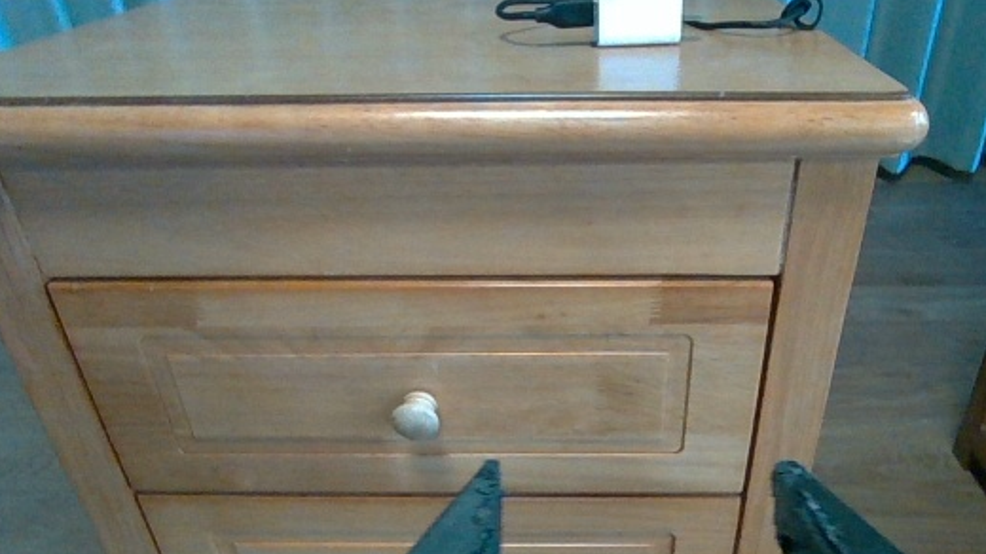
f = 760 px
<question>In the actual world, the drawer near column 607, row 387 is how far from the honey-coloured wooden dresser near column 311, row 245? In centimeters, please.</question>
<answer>About 16.9 cm, straight-line.</answer>
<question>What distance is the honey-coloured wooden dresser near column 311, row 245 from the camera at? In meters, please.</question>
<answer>Close to 0.368 m.</answer>
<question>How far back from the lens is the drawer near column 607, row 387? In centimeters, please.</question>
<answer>41.0 cm from the camera.</answer>
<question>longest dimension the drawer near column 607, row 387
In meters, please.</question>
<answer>Looks like 0.368 m.</answer>
